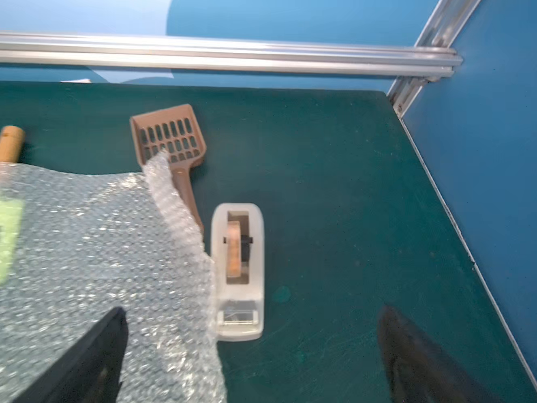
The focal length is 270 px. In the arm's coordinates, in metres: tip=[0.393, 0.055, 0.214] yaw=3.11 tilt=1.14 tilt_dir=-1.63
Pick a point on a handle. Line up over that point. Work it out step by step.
Handle: pixel (182, 183)
Going straight down, the gripper lands at: (231, 381)
Offset right in the picture ≈ -0.070 m
Offset up in the picture ≈ 0.191 m
Picture right, in the arm's axes = (cos(yaw), sin(yaw)) = (cos(3.11), sin(3.11)) = (-1.000, 0.032)
Picture up, in the arm's axes = (-sin(yaw), cos(yaw)) = (-0.032, -1.000)
Move = offset right * picture right + offset up * picture up = -0.070 * (-1.000, 0.032) + 0.191 * (-0.032, -1.000) = (0.064, -0.193) m
New position = tip + move = (0.393, 0.055) + (0.064, -0.193) = (0.457, -0.138) m
Length of the move = sqrt(0.064^2 + (-0.193)^2) = 0.203 m
Already lined up (within 0.02 m)? 0.203 >= 0.02, so no
